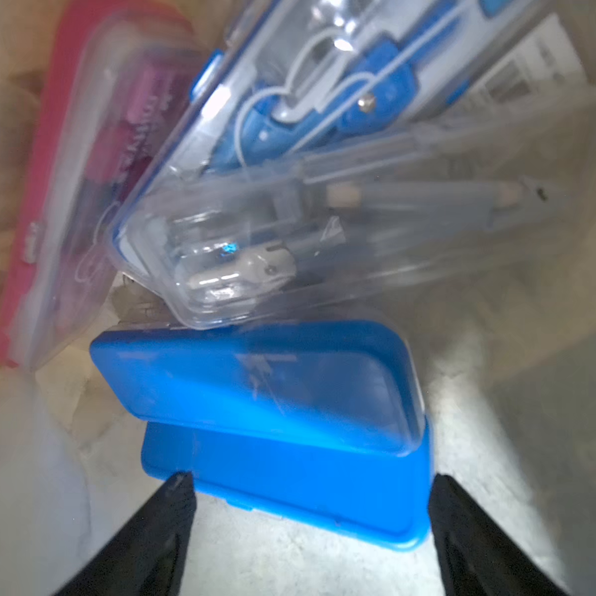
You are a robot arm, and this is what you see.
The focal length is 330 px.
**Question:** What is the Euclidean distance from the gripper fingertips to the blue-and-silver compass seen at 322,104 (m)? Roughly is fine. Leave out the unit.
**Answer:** 0.10

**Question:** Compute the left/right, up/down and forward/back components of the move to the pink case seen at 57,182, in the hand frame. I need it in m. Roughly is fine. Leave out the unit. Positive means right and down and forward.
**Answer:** (-0.09, -0.07, 0.05)

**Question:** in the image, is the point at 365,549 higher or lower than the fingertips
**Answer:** lower

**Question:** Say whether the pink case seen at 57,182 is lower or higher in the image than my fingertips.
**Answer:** higher

